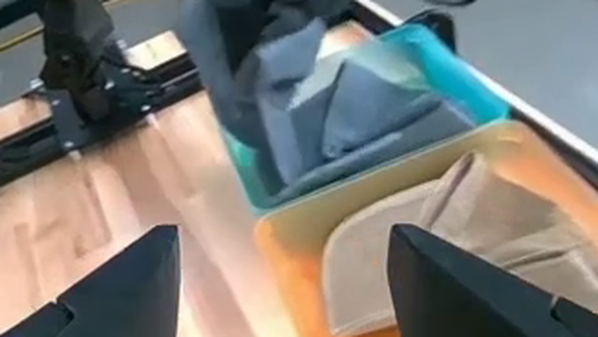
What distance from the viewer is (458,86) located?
0.635 metres

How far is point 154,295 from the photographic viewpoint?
0.080 meters

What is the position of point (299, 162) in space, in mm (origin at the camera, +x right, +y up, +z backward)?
(-2, 7, -597)

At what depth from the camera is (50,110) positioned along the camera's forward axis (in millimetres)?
777

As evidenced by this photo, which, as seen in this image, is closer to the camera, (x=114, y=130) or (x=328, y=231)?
(x=328, y=231)

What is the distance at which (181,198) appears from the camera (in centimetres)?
65.4

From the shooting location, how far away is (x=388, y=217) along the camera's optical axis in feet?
1.793

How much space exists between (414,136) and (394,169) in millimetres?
47

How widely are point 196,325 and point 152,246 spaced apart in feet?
1.542

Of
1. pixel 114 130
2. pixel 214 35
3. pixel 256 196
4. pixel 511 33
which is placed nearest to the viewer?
pixel 214 35

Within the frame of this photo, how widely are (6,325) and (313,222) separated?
0.329m

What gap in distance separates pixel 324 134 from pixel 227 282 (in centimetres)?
18.7

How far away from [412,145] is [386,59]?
147mm

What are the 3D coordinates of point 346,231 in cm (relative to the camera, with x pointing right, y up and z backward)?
(4.1, -5.7, -54.7)

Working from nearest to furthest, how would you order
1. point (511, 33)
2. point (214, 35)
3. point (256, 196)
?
point (214, 35)
point (256, 196)
point (511, 33)

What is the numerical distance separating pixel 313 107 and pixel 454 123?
0.156 m

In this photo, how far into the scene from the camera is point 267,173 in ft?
1.956

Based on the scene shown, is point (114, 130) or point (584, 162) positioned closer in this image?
point (584, 162)

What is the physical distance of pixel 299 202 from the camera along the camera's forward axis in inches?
20.84

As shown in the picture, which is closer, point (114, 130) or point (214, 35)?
point (214, 35)

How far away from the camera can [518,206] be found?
0.537 meters

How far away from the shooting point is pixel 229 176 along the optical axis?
666mm

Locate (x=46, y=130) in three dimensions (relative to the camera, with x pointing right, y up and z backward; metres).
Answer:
(-0.342, 0.050, -0.769)
